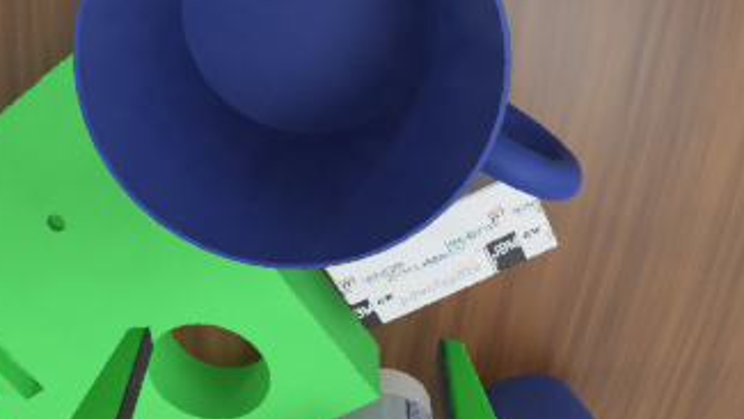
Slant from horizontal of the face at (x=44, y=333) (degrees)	0
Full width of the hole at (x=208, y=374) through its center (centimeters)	4.4
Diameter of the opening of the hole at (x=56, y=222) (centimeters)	0.7
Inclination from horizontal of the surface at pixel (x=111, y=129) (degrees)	89
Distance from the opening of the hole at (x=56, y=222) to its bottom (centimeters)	0.4
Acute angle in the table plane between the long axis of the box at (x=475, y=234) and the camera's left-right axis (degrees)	28
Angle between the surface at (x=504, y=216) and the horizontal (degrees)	0
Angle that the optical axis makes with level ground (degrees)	64
